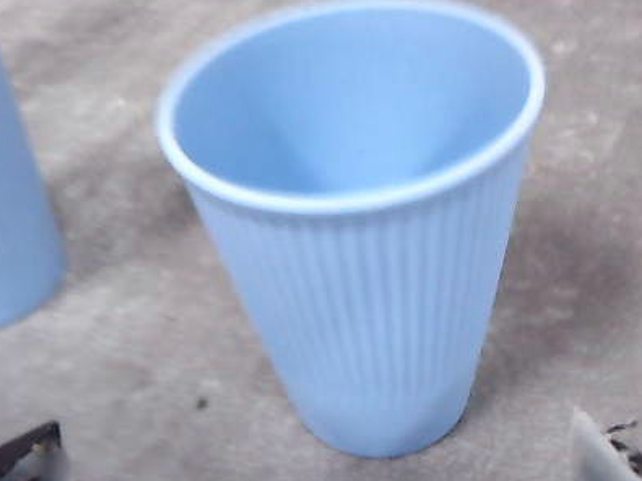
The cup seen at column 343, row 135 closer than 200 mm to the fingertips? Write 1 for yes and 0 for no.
1
